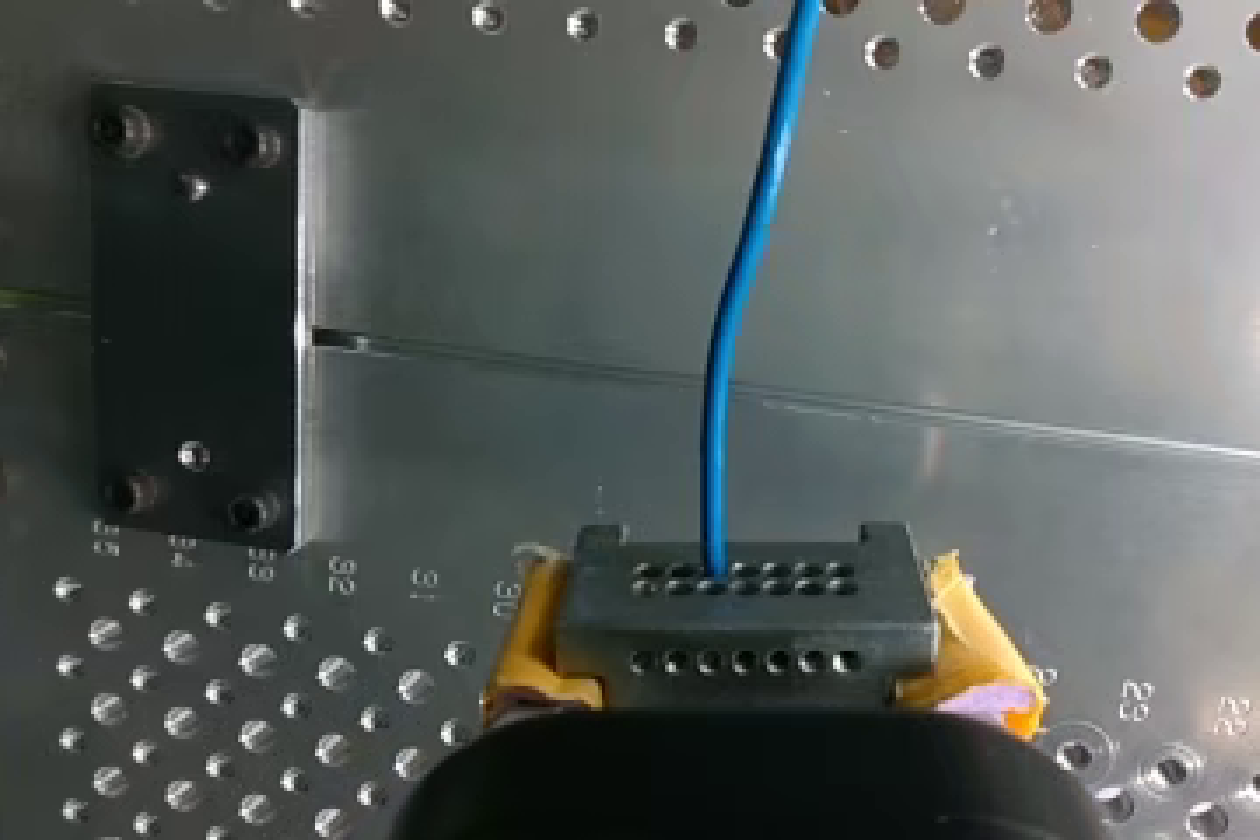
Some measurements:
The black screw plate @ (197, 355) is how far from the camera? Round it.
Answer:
approximately 24 cm
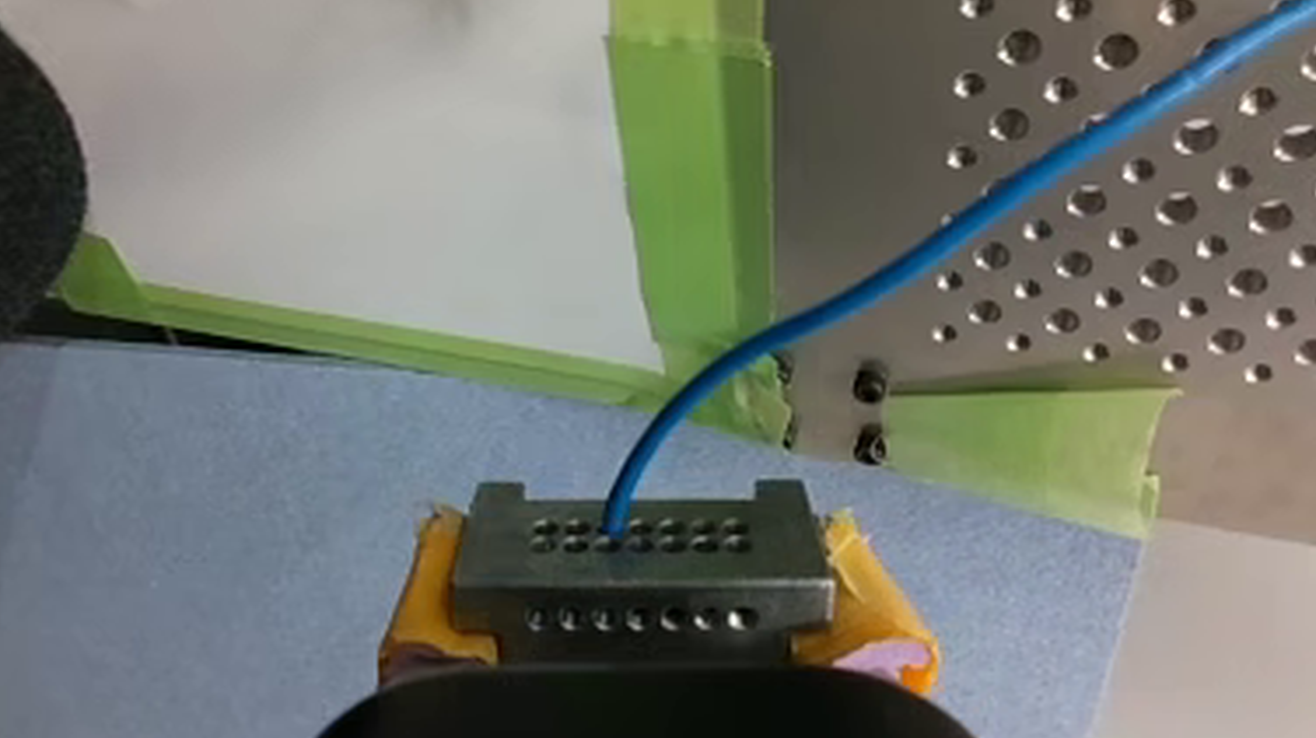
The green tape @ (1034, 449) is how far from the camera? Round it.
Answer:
approximately 32 cm
